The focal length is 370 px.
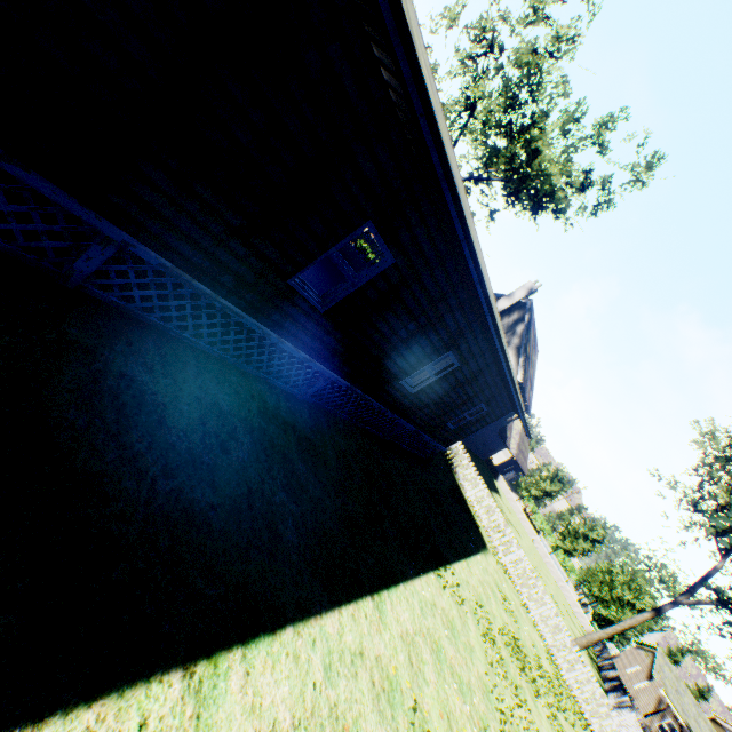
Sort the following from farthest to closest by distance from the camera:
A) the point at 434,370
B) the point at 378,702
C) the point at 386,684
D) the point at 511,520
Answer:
the point at 511,520 → the point at 434,370 → the point at 386,684 → the point at 378,702

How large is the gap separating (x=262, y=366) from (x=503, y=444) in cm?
3927

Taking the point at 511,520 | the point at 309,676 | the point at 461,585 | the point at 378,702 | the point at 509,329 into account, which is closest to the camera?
the point at 309,676

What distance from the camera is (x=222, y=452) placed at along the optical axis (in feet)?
17.5

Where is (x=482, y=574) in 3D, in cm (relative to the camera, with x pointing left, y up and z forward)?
(-453, -815, 1430)

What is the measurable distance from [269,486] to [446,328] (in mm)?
5268

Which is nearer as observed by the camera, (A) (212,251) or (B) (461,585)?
(A) (212,251)

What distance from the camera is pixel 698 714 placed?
129ft

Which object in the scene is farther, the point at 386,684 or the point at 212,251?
the point at 386,684

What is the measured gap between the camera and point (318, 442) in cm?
828

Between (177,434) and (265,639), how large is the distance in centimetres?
268

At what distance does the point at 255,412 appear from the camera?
670cm

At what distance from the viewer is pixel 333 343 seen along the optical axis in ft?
24.6

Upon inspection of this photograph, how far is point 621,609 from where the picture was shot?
3834 cm

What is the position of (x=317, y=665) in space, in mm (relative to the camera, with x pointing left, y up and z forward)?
(619, -3811, 4664)

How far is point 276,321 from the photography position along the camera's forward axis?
6391 mm

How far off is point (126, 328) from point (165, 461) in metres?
2.00

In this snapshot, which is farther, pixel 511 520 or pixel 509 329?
pixel 511 520

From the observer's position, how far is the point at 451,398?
40.1 feet

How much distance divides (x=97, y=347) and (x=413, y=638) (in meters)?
7.40

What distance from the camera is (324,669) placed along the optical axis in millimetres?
4719

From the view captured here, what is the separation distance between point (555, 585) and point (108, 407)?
150 ft

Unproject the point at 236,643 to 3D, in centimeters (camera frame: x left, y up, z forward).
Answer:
(138, -294, 388)
